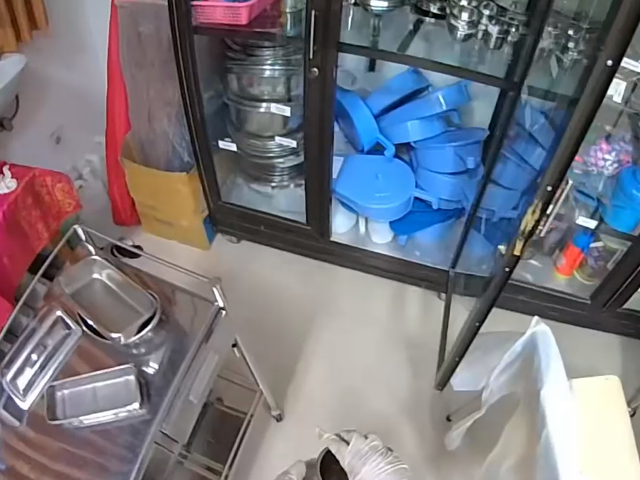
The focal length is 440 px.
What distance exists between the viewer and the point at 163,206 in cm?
179.0

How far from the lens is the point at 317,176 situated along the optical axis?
1369 mm

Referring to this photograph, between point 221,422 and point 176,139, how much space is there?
1243 mm

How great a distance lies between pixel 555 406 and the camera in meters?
0.681

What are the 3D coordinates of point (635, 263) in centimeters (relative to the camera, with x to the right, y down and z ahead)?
(100.0, 7.6, 114.4)

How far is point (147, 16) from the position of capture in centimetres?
130.8

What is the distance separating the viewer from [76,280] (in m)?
0.812

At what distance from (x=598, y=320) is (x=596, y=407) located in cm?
58.7

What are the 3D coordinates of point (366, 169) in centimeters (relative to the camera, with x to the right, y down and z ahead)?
(15.5, -24.1, 149.9)

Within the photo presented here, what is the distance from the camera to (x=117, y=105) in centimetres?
173.1

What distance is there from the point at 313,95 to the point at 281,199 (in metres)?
0.584

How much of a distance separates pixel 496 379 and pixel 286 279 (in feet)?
3.852

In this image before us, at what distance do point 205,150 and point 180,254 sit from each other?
1.938 feet

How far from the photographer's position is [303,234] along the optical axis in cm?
171.1

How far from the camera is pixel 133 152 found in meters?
1.834

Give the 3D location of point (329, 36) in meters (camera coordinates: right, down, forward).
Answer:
(0.001, -0.493, 0.994)

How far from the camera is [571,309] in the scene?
1.431 m
